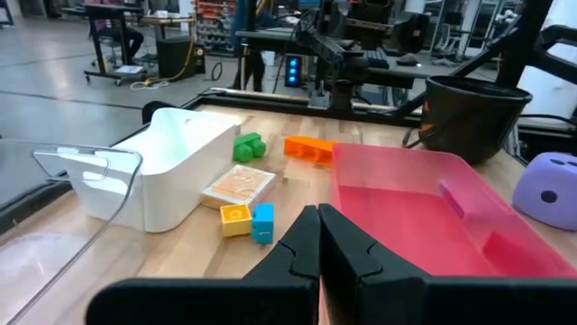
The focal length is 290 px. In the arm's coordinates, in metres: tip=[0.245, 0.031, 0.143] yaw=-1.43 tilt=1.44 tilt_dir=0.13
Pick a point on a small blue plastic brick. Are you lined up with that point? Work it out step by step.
Small blue plastic brick: at (263, 213)
Spot straight below the gripper: below the image
Error right in the image ≈ -0.034 m
Error up in the image ≈ 0.175 m
Image right, in the arm's axes = (cos(yaw), sin(yaw)) = (cos(-1.43), sin(-1.43)) = (0.140, -0.990)
Image up, in the arm's axes = (-sin(yaw), cos(yaw)) = (0.990, 0.140)
Move = error right · image right + error up · image up = -0.034 · (0.140, -0.990) + 0.175 · (0.990, 0.140) = (0.168, 0.058) m
New position = tip + move = (0.245, 0.031) + (0.168, 0.058) = (0.413, 0.089) m
Distance to move = √(0.168² + 0.058²) = 0.178 m
Lined up (within 0.02 m)? 0.178 ≥ 0.02, so no
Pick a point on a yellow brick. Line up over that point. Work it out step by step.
Yellow brick: at (235, 216)
Spot straight below the gripper: below the image
Error right in the image ≈ -0.066 m
Error up in the image ≈ 0.181 m
Image right, in the arm's axes = (cos(yaw), sin(yaw)) = (cos(-1.43), sin(-1.43)) = (0.140, -0.990)
Image up, in the arm's axes = (-sin(yaw), cos(yaw)) = (0.990, 0.140)
Move = error right · image right + error up · image up = -0.066 · (0.140, -0.990) + 0.181 · (0.990, 0.140) = (0.170, 0.091) m
New position = tip + move = (0.245, 0.031) + (0.170, 0.091) = (0.415, 0.122) m
Distance to move = √(0.170² + 0.091²) = 0.193 m
Already lined up (within 0.02 m)? 0.193 ≥ 0.02, so no
